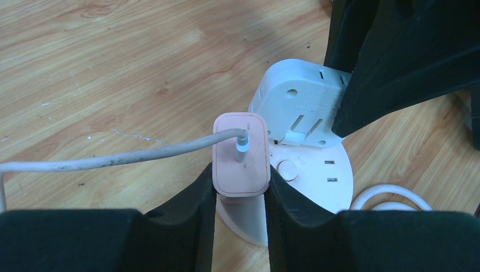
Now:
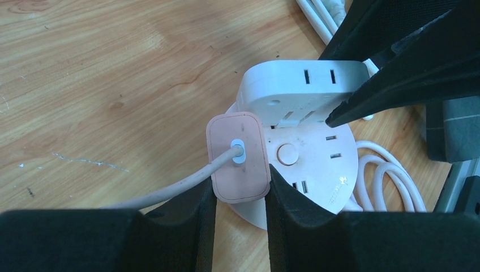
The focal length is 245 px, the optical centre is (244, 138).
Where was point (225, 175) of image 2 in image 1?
moved
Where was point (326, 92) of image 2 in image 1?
moved
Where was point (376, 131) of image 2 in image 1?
[412, 119]
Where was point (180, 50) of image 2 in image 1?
[217, 43]
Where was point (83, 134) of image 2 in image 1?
[135, 113]
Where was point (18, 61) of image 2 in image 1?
[88, 55]
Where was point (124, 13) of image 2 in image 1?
[169, 13]
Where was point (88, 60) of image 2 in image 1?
[140, 53]
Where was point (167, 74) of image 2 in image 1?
[206, 64]
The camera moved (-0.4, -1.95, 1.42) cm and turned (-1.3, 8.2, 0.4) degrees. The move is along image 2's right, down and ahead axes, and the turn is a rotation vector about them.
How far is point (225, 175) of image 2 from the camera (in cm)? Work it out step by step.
In image 1: it moved, so can't triangulate
Estimated depth ≈ 11.1 cm
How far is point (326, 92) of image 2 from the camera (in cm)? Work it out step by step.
In image 1: it moved, so can't triangulate
Estimated depth ≈ 11.0 cm
